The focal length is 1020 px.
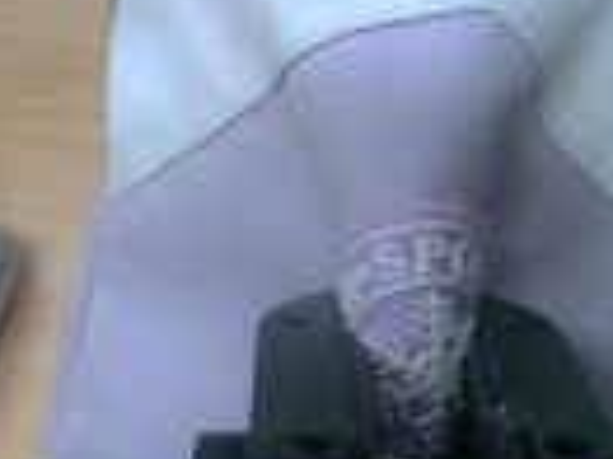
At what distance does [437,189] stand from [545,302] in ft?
0.073

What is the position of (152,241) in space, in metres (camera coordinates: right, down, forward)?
(-0.018, 0.002, 0.121)

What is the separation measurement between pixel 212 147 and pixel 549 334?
42 mm

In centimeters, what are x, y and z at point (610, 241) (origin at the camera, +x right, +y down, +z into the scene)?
(3.2, 0.1, 10.9)

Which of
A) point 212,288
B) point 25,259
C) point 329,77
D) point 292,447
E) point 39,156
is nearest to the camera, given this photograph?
point 292,447

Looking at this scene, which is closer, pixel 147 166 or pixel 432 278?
pixel 432 278

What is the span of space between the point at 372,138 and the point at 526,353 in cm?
2.4

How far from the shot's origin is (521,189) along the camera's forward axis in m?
0.106

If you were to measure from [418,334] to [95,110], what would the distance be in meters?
0.240

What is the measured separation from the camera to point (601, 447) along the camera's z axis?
0.246ft

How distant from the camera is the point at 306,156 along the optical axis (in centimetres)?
10.4

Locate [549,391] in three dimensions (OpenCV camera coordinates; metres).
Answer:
(0.020, 0.013, 0.084)

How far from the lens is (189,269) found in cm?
11.9

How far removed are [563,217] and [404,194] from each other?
0.022 m

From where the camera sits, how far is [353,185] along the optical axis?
0.098 metres

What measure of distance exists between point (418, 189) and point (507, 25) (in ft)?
0.056

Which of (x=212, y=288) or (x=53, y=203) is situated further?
(x=53, y=203)

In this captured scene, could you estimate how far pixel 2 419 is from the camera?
0.851ft

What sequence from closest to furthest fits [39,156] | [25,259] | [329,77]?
[329,77], [25,259], [39,156]

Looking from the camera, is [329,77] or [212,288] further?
[212,288]

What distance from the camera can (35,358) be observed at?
26.8 centimetres

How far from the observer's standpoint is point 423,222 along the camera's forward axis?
9.6cm

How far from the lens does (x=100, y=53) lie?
33.2 centimetres
